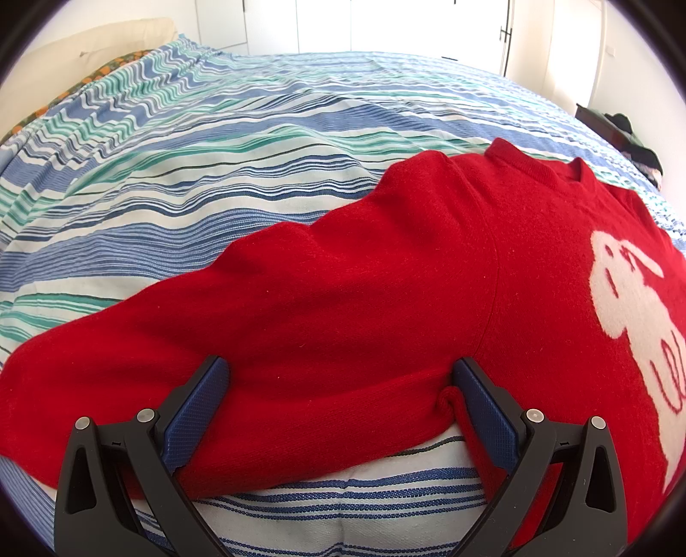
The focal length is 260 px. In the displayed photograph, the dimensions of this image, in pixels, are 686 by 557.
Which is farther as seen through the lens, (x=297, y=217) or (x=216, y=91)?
(x=216, y=91)

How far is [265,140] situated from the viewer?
205 mm

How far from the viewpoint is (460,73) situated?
2.052 ft

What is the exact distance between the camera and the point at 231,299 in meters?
0.106

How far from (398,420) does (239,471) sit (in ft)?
0.193

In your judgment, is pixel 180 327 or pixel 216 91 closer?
pixel 180 327

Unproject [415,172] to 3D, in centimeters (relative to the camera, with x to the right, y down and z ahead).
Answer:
(4.6, -6.8, 14.8)

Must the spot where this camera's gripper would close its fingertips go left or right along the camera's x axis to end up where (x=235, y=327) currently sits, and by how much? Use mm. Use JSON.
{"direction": "left", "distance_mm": 42}

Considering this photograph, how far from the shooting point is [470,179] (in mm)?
159

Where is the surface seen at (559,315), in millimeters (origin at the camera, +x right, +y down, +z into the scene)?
(107, 16, 95)

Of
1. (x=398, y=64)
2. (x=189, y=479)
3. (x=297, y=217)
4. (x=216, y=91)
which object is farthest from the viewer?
(x=398, y=64)

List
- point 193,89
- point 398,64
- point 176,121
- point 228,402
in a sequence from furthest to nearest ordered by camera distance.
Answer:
point 398,64 > point 193,89 > point 176,121 > point 228,402

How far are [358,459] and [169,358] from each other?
0.285 feet

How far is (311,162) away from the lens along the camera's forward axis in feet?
0.591

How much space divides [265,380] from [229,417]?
0.84 inches

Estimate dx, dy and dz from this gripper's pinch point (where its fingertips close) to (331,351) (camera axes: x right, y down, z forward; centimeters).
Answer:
(-0.3, -0.9, -3.4)

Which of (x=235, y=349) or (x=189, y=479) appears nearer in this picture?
(x=189, y=479)

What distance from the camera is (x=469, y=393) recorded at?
8.2 cm

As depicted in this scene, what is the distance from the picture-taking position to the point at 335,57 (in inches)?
30.64

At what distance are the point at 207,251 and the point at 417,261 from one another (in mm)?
110

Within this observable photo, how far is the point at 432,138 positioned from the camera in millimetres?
226

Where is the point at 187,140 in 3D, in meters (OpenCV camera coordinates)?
(-0.174, -0.163, 0.234)

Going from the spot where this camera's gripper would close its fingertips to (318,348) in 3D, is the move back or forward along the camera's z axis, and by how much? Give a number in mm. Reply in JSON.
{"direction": "back", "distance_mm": 34}

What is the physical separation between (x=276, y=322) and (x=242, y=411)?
0.125ft

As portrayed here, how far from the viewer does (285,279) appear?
0.361ft

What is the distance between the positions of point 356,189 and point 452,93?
1.317 ft

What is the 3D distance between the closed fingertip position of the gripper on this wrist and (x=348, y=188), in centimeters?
10.1
